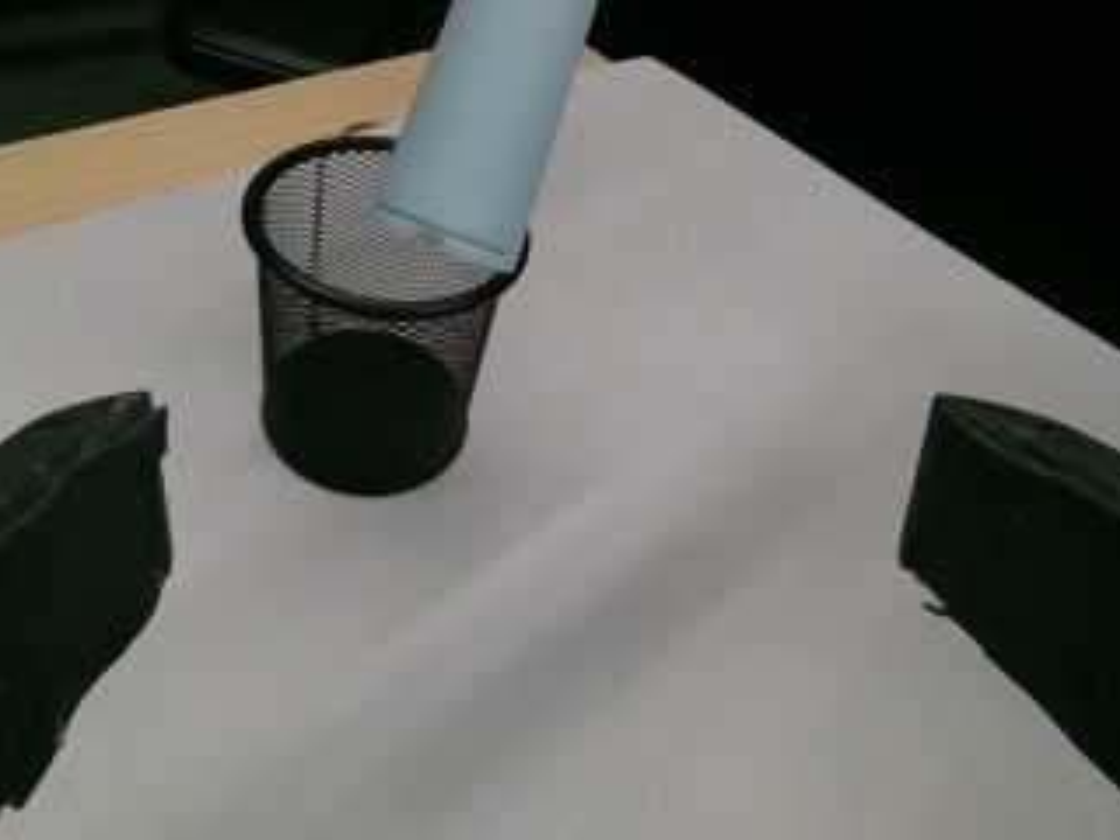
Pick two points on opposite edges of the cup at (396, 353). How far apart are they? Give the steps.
Physical span ≈ 12.9 cm
Opposite edges: (374, 137), (410, 488)
Apparent span = √((410 − 374)² + (488 − 137)²) = 353 px
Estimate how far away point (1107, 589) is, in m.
0.07
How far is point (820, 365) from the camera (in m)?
0.39
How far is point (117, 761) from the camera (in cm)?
21.8
